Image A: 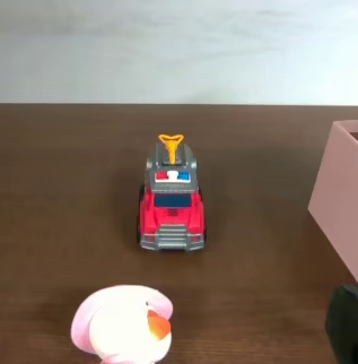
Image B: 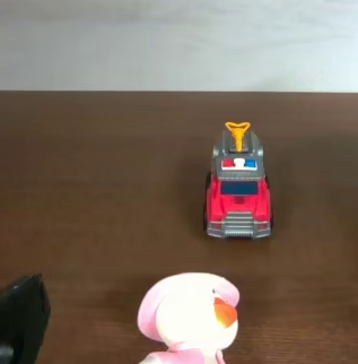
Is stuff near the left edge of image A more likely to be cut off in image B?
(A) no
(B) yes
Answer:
(A)
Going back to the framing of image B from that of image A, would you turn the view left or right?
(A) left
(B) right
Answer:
(A)
